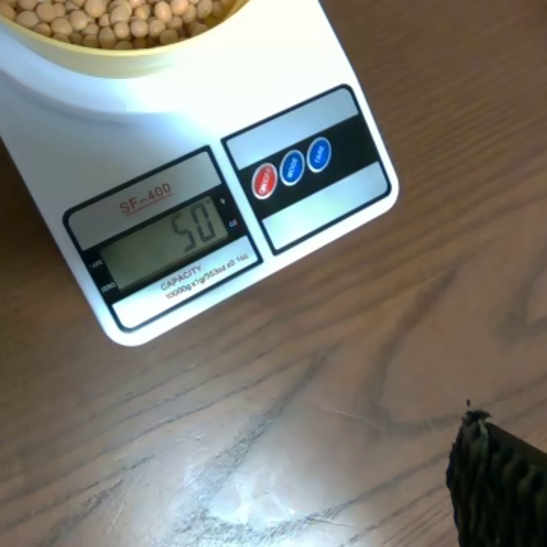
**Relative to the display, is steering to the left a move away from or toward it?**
toward

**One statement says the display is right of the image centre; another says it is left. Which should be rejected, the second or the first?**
the first

